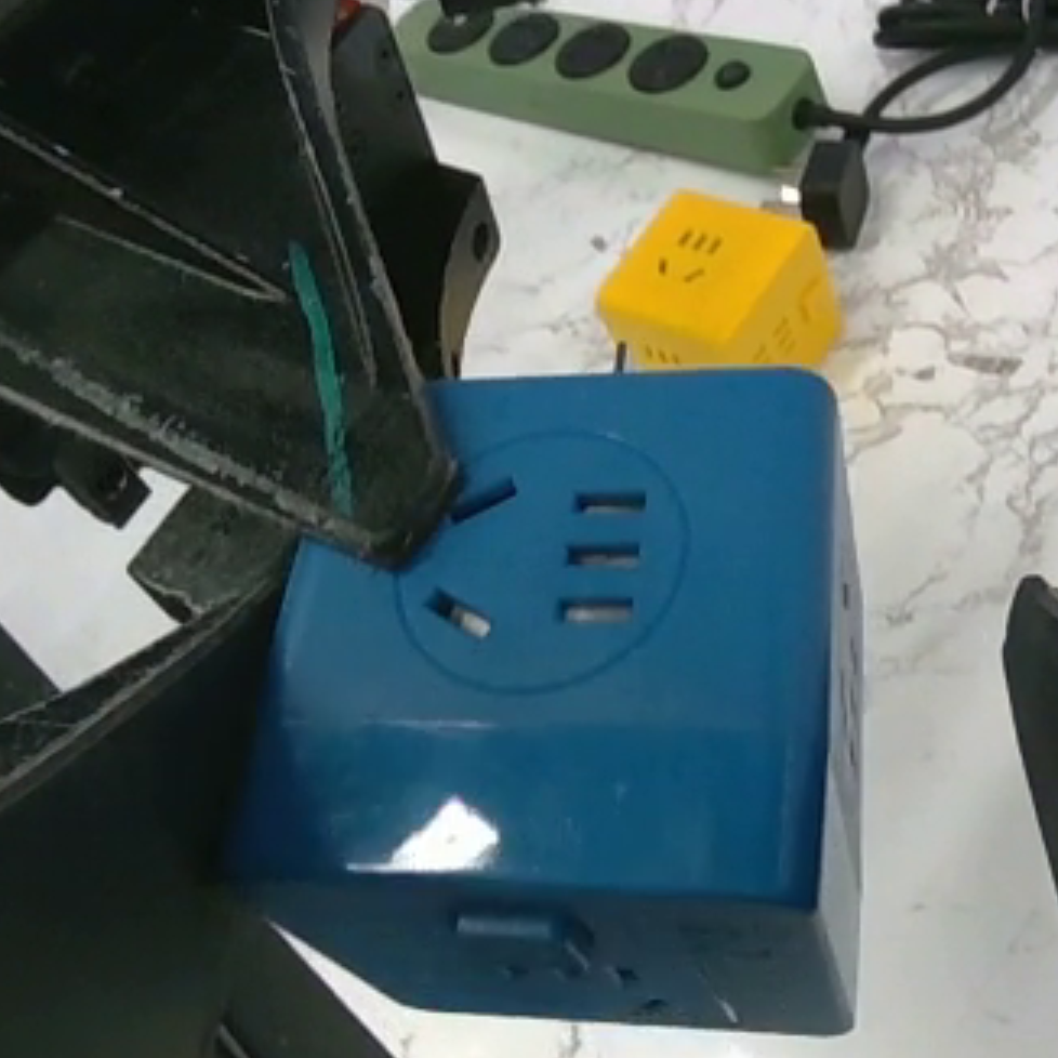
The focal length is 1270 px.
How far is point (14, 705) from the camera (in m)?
0.50
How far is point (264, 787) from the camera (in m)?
0.12
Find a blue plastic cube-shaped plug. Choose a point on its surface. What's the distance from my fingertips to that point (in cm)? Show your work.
Where the fingertips would meet: at (649, 621), depth ≈ 14.9 cm
Blue plastic cube-shaped plug: at (553, 783), depth ≈ 11.5 cm
Ahead = object depth - fingertip depth = 11.5 - 14.9 = -3.4 cm
Right of the fingertips ≈ -0.8 cm
Down from the fingertips ≈ 1.0 cm
Total distance = sqrt(ahead^2 + right^2 + down^2) = sqrt((-3.4)^2 + (-0.8)^2 + 1.0^2) = 3.6 cm
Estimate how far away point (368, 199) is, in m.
0.23
